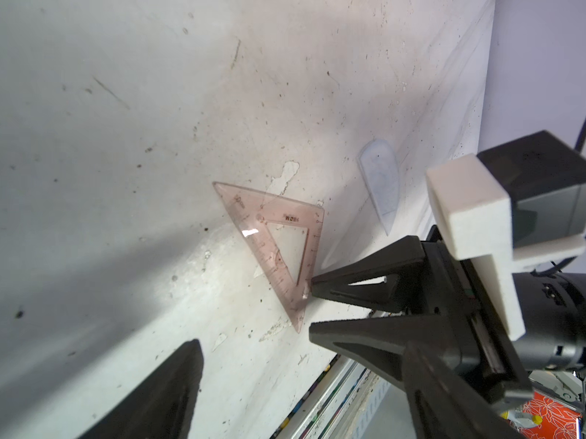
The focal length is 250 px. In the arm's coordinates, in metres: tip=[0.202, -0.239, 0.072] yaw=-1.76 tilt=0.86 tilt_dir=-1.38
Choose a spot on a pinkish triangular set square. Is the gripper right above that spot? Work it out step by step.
Pinkish triangular set square: at (250, 212)
Where the gripper would land: (228, 301)
Offset right in the picture ≈ 0.015 m
Offset up in the picture ≈ 0.045 m
Picture right, in the arm's axes = (cos(yaw), sin(yaw)) = (cos(-1.76), sin(-1.76)) = (-0.188, -0.982)
Picture up, in the arm's axes = (-sin(yaw), cos(yaw)) = (0.982, -0.188)
Move = offset right × picture right + offset up × picture up = 0.015 × (-0.188, -0.982) + 0.045 × (0.982, -0.188) = (0.041, -0.023) m
Target = tip + move = (0.202, -0.239) + (0.041, -0.023) = (0.243, -0.262) m
Distance to move = √(0.041² + (-0.023)²) = 0.047 m
Lined up (within 0.02 m)? 0.047 ≥ 0.02, so no
